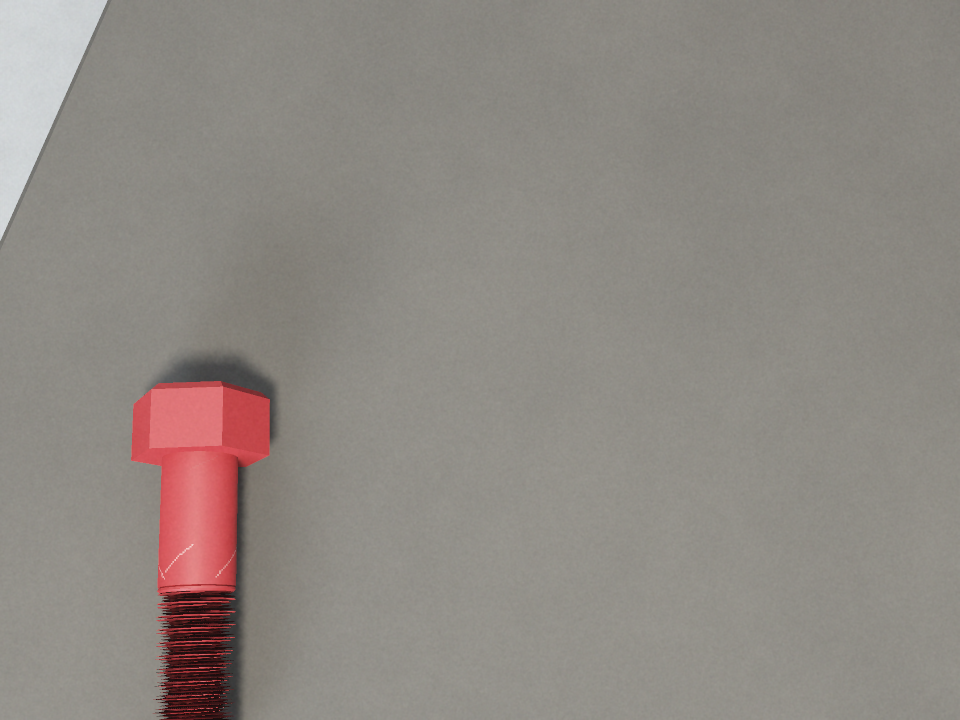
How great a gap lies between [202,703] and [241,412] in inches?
2.26

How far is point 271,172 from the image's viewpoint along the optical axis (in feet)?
0.882

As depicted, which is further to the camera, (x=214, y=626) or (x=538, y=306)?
(x=538, y=306)

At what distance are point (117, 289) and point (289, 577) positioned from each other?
7.7cm

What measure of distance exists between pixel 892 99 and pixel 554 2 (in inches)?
3.35

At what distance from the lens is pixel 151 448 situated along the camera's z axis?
227 mm

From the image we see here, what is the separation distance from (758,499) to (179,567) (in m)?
0.123

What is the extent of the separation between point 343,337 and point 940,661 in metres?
0.146

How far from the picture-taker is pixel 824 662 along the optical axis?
0.240 m

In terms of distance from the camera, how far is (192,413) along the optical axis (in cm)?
22.8

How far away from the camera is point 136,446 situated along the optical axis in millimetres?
236

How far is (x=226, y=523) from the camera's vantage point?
0.231 m

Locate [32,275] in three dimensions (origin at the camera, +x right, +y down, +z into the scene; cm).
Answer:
(-10.3, -1.9, 26.2)

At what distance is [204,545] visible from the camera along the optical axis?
227 millimetres

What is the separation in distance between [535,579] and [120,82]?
0.154 metres

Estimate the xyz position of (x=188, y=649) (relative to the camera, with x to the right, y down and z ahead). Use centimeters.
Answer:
(-5.7, 5.7, 22.4)

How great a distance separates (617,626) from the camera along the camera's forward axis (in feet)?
0.795

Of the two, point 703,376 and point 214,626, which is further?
point 703,376

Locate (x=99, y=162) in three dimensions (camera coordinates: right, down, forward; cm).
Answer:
(-9.0, -4.7, 26.9)

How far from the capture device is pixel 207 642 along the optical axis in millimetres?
226
